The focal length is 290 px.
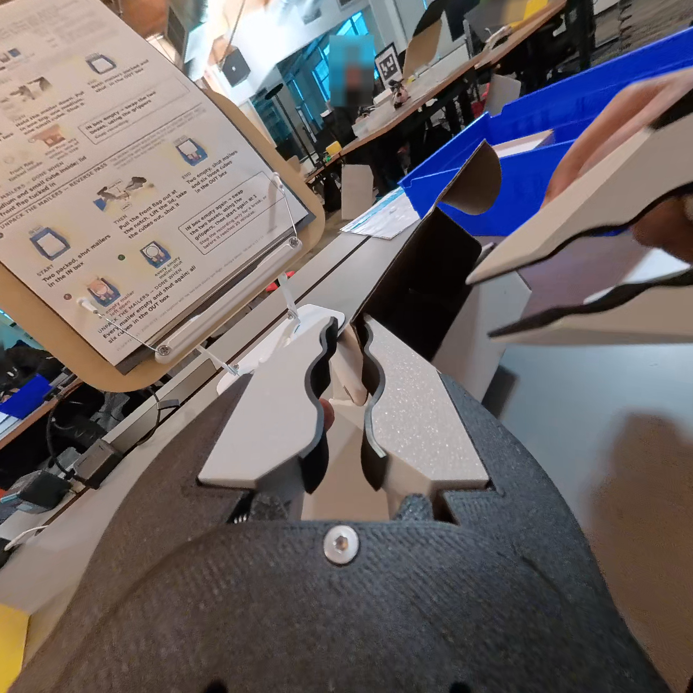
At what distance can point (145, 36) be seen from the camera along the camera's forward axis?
3993 millimetres

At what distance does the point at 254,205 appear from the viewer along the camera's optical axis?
0.35m

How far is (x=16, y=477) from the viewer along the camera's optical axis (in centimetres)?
157.4

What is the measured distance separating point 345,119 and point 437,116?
3.331 feet

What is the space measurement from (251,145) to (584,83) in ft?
1.42

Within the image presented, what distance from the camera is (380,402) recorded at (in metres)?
0.08

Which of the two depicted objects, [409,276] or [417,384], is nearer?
[417,384]

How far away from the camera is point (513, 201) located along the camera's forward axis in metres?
0.34

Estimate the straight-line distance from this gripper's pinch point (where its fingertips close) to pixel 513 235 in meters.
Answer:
0.08

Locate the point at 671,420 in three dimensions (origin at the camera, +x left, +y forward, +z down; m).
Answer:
(-0.188, 0.168, 0.043)

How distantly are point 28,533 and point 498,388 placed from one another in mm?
732

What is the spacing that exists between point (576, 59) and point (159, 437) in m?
5.08

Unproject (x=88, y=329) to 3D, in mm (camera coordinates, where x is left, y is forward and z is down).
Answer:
(261, 295, -17)

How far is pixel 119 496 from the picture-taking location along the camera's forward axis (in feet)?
1.38

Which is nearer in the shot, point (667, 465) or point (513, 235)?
point (513, 235)

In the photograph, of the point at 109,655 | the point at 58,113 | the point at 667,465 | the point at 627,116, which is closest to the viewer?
the point at 109,655

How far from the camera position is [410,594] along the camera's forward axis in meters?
0.04

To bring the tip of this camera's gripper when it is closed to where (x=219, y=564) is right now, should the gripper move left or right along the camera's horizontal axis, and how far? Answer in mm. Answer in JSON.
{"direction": "left", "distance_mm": 21}

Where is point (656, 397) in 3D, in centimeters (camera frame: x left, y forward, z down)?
(-19.1, 17.9, 3.2)

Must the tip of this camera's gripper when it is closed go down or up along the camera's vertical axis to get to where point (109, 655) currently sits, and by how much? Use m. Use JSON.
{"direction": "down", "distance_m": 0.056}

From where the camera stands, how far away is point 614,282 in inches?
9.89

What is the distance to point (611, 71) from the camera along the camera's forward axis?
349mm

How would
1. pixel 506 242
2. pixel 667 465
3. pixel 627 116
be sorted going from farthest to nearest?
pixel 667 465, pixel 627 116, pixel 506 242

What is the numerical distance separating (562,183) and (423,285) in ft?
0.31

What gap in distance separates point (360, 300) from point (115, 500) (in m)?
0.46

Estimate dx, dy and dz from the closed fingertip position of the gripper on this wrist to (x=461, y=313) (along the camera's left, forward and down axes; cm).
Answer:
(-7.0, 2.6, -0.6)

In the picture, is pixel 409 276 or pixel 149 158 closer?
pixel 409 276
